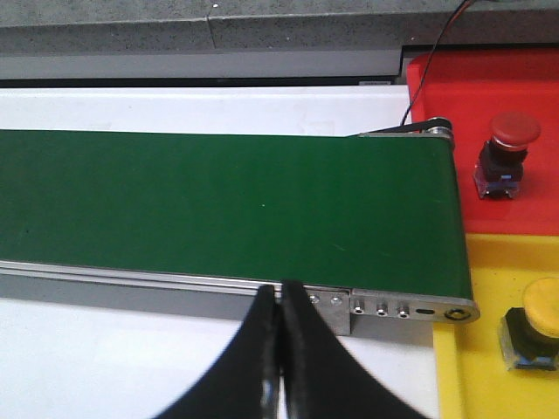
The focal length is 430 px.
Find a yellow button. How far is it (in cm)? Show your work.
Position in the image: (542, 292)
Edges: (541, 278), (541, 333)
Apparent size = 333 − 278 = 55 px
Actual size ≈ 3.2 cm
Depth = focal length × actual size ÷ apparent size = 430 × 3.2 ÷ 55 = 25.0 cm
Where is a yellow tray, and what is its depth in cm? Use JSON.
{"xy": [478, 388], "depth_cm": 30.0}
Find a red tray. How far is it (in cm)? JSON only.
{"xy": [470, 86], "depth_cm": 50.4}
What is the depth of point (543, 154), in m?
0.431
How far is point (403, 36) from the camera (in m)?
0.473
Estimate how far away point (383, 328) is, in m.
0.337
